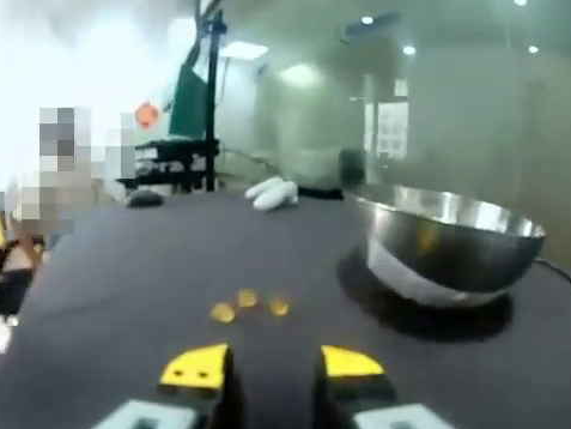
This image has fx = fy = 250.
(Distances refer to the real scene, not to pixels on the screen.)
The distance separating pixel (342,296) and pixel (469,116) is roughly 48.3 cm.
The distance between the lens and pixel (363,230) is 18.4 cm.
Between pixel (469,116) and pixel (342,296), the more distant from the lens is pixel (469,116).
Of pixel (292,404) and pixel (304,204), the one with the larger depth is pixel (304,204).
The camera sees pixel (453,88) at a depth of 41.7 cm.
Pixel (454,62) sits 39.2 cm from the camera.
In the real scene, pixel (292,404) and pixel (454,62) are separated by 64.9 cm, point to point.
